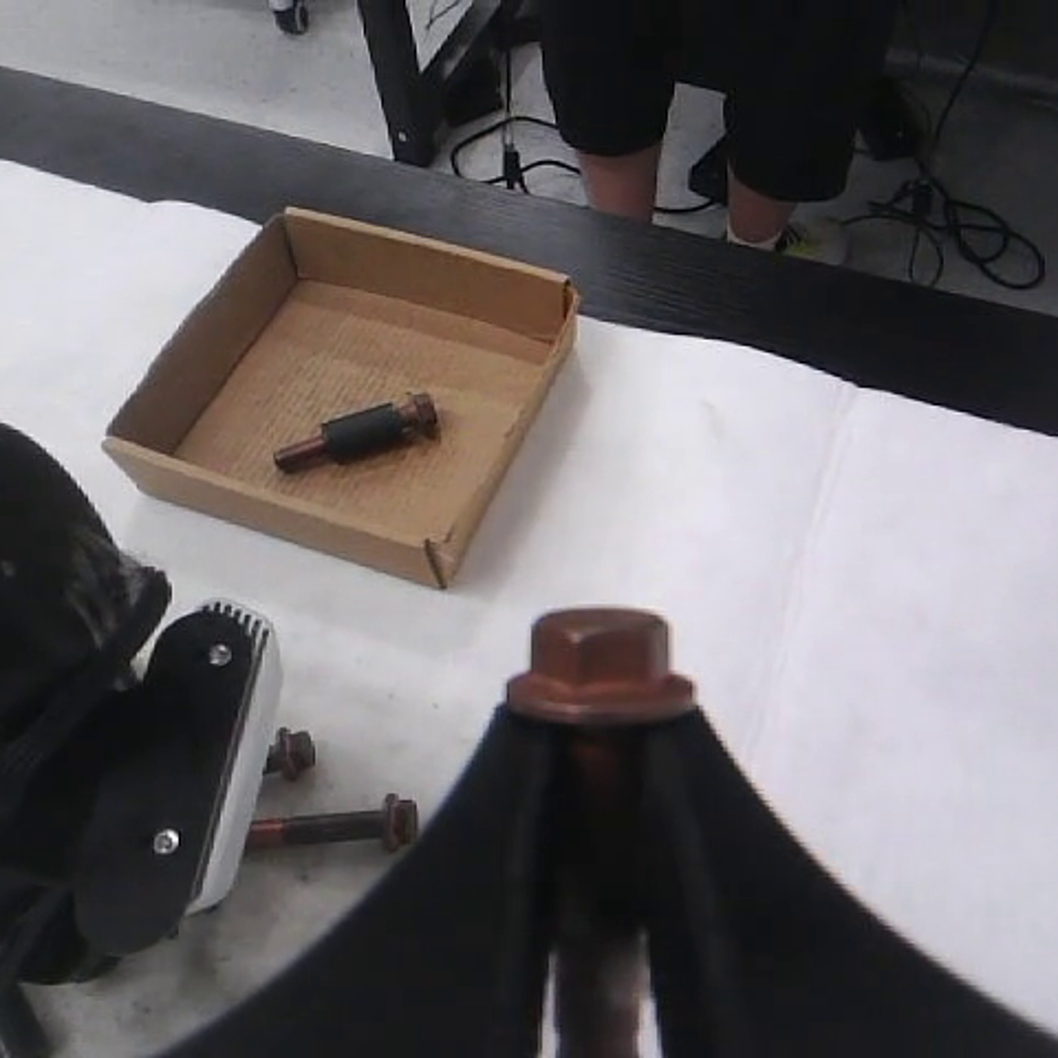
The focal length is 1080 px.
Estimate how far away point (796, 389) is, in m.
0.51
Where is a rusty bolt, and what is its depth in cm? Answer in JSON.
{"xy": [600, 671], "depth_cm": 11.0}
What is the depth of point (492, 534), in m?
0.47
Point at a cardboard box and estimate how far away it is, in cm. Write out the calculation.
Position in the image: (336, 318)
Edges: (181, 328), (520, 439)
Size in the image = √((520 − 181)² + (439 − 328)²) = 357 px
Actual size ≈ 16.6 cm
Distance from the camera = focal length × actual size / size in the image = 1080 × 16.6 / 357 = 50.2 cm
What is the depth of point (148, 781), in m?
0.26
